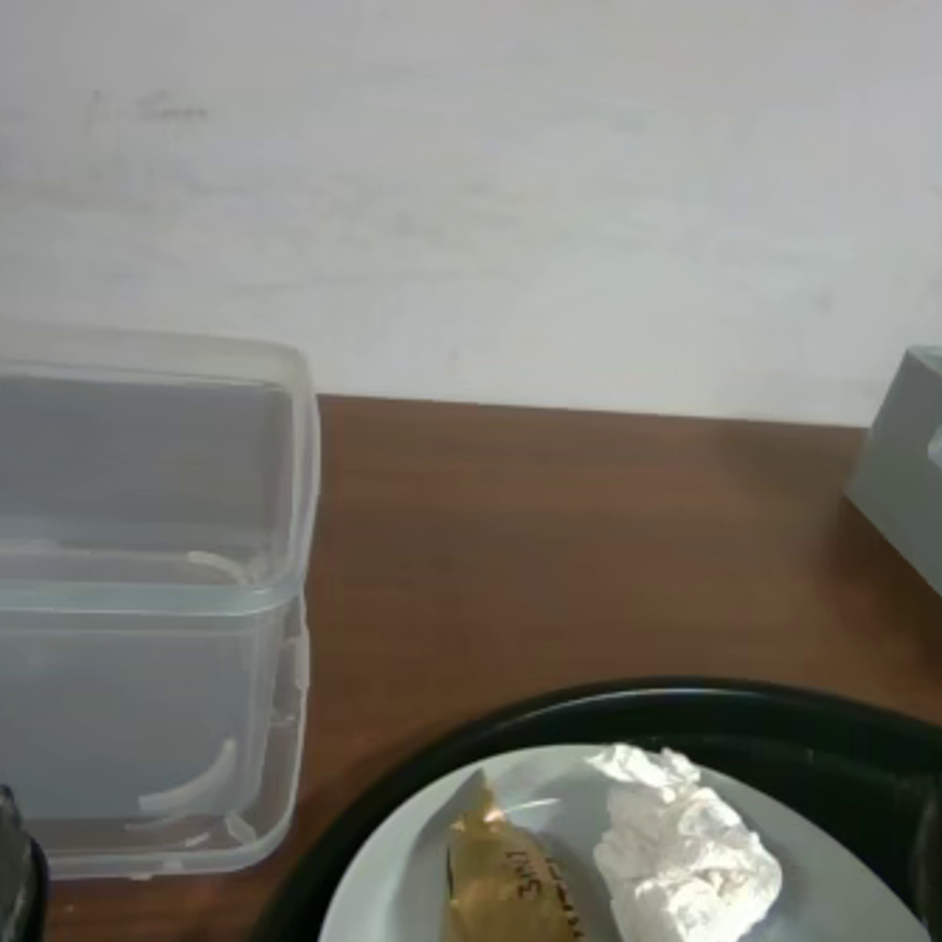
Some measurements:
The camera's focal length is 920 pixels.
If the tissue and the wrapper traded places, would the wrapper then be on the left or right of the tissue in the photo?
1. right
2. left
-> 1. right
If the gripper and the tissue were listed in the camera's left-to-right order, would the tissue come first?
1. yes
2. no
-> 2. no
